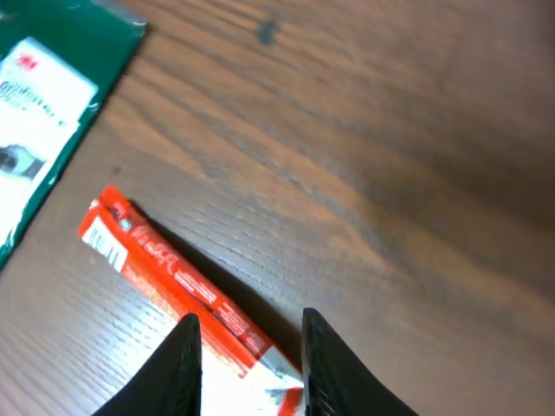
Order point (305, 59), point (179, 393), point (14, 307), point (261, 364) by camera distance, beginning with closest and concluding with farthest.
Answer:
point (179, 393)
point (261, 364)
point (305, 59)
point (14, 307)

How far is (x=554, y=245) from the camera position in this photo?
165 millimetres

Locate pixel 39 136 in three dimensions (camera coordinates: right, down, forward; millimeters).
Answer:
(-135, -41, 201)

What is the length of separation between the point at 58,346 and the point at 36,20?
0.191 metres

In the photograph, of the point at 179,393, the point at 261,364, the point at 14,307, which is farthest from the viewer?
the point at 14,307

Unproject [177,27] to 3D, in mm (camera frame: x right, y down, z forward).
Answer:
(-54, -98, 197)

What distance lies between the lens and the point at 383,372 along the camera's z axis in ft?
0.573

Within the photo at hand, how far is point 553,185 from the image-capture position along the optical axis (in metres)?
0.166

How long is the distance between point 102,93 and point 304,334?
6.99 inches

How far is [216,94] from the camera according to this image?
192 millimetres

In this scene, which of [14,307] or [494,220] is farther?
[14,307]

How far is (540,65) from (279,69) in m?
0.112

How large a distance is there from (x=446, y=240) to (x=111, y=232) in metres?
0.163

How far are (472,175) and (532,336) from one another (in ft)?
0.234

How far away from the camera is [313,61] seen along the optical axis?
0.603ft

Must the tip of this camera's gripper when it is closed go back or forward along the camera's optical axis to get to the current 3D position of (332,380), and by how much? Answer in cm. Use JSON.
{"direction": "back", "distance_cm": 3.1}

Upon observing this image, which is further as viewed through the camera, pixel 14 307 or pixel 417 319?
pixel 14 307

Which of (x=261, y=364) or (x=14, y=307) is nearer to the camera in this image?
(x=261, y=364)

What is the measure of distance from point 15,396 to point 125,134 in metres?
0.170

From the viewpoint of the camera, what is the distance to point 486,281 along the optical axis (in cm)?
16.9

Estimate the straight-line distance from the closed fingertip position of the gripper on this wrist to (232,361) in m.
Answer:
0.078

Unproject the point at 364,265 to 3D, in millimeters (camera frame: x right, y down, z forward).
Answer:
(40, 26, 177)

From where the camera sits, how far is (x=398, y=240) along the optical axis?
17.5 centimetres

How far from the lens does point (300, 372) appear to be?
171mm

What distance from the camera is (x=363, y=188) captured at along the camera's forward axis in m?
0.178

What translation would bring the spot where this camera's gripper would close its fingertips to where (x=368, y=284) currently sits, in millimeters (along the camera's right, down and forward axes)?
(50, 1, 82)

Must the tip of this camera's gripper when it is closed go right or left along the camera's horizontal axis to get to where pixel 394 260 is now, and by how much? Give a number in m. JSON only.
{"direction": "right", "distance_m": 0.062}
